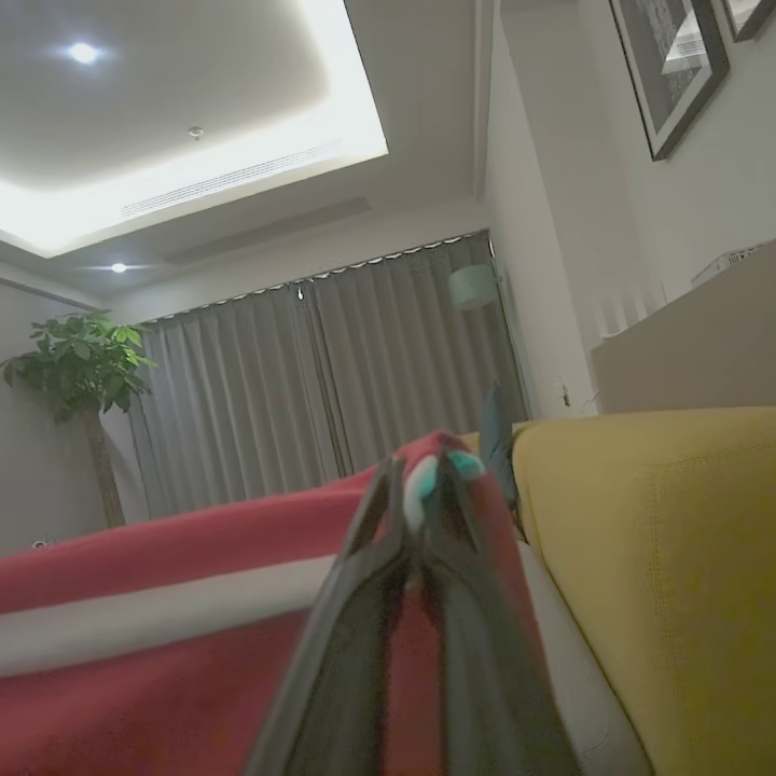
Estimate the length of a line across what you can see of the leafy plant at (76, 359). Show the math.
Real size ≈ 59.1 cm
Endpoints: (69, 314), (84, 408)
Apparent size = √((84 − 69)² + (408 − 314)²) = 95 px
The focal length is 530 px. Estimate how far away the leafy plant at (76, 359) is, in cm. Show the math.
Distance from the camera = focal length × real size / apparent size = 530 × 59.1 / 95 = 329.7 cm
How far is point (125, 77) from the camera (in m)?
2.332
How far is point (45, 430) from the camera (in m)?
3.290
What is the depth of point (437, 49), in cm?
240.0
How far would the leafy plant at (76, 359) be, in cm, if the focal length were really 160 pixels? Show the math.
Distance from the camera = focal length × real size / apparent size = 160 × 59.1 / 95 = 99.5 cm
